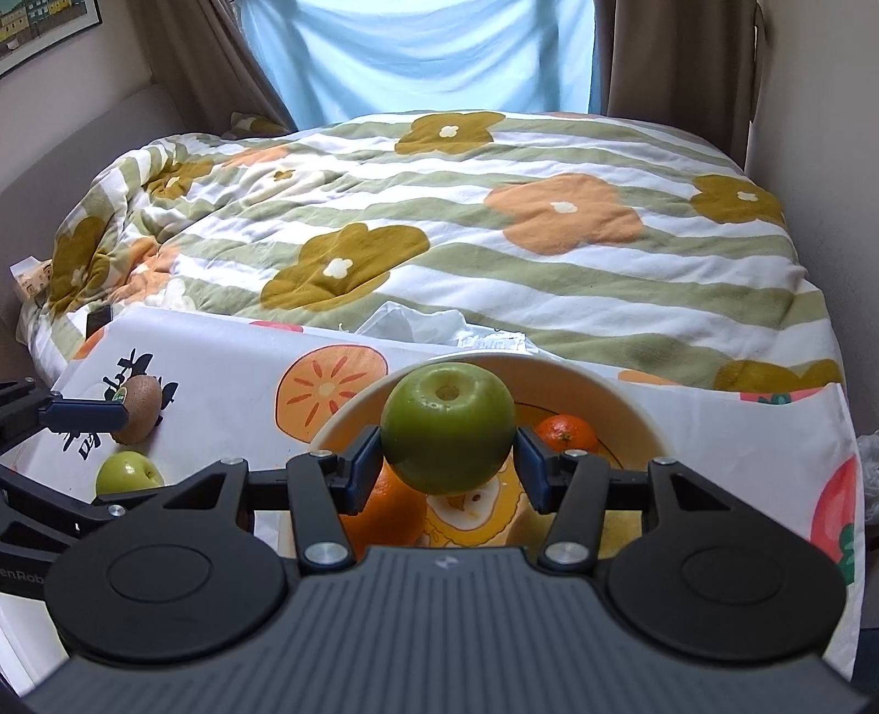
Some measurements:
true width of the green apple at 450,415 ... 43 mm
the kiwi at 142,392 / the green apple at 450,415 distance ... 273 mm
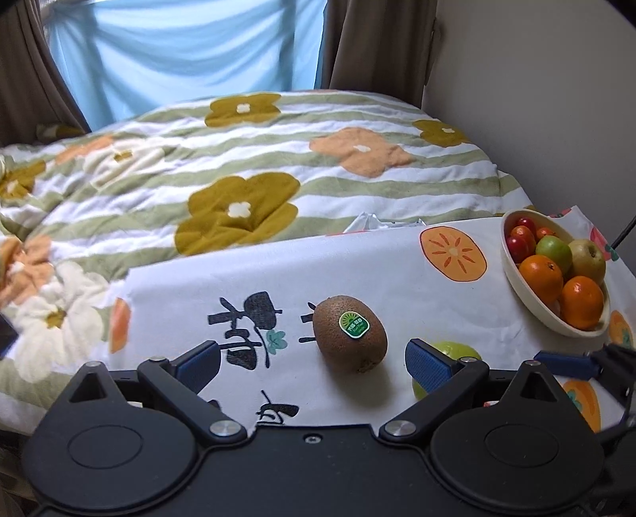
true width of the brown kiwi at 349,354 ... 47 mm
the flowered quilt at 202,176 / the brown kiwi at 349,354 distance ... 638 mm
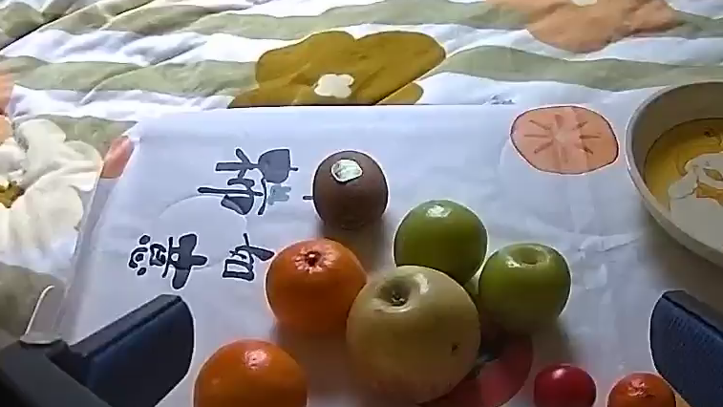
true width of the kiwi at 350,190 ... 48 mm
